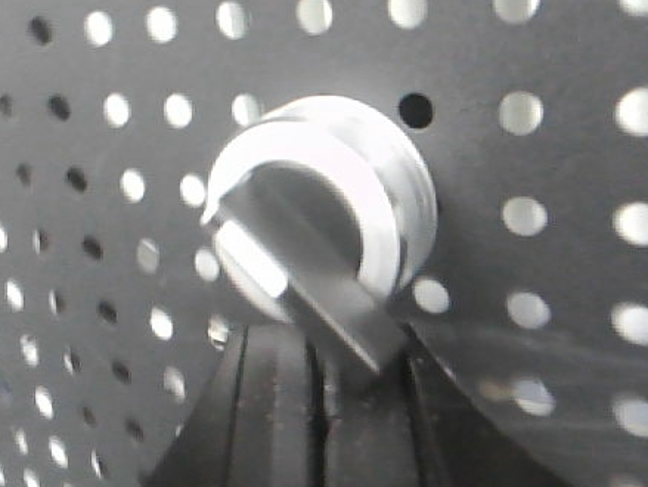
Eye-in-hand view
Which object has the greater depth, the spot at pixel x=31, y=337 or the spot at pixel x=242, y=161?
The spot at pixel x=31, y=337
What's the straight distance from the spot at pixel x=0, y=441 over to the spot at pixel x=552, y=67 (inches)? Roughly is fine.
7 in
What depth would a depth sensor at the camera report for the spot at pixel x=127, y=397 (inches)? Roughly is fine.
7 in
Could you work out the distance between the spot at pixel x=123, y=213 and the spot at pixel x=242, y=161 (inches)? Roughly is fine.
2 in
Give me the range from the camera to the spot at pixel x=552, y=67. In inches, please. Roughly is fine.
4 in
How much further from the camera does the spot at pixel x=0, y=441 appear to be than the spot at pixel x=198, y=301 (inches)? Roughly is fine.
2 in
